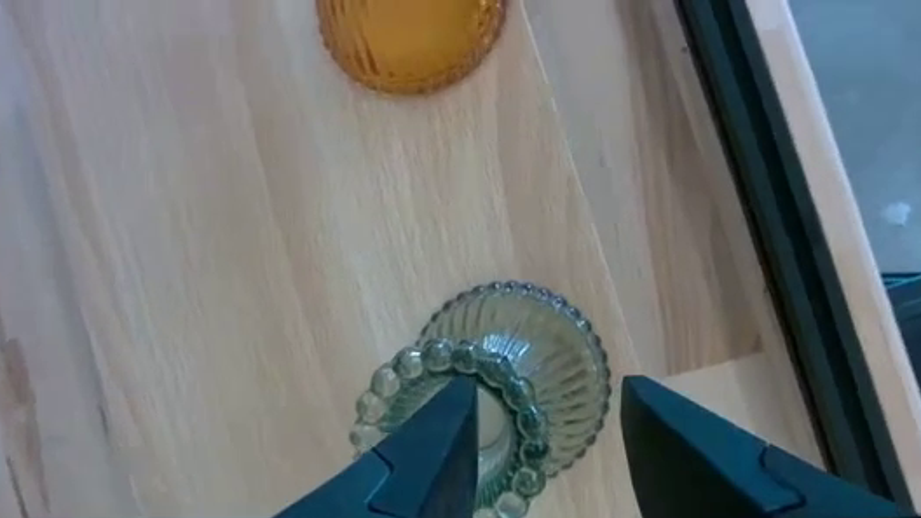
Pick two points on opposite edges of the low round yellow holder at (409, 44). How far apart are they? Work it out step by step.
True size ≈ 5.9 cm
Edges: (327, 47), (491, 47)
Size in pixels = 491 - 327 = 164 px
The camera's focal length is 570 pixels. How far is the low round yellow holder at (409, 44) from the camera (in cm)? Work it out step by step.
Distance from the camera = focal length × true size / size in pixels = 570 × 5.9 / 164 = 20.5 cm
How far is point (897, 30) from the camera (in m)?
0.998
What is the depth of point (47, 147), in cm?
22.2
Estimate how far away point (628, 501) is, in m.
0.192
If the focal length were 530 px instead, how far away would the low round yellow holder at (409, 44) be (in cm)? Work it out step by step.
Distance from the camera = focal length × true size / size in pixels = 530 × 5.9 / 164 = 19.1 cm
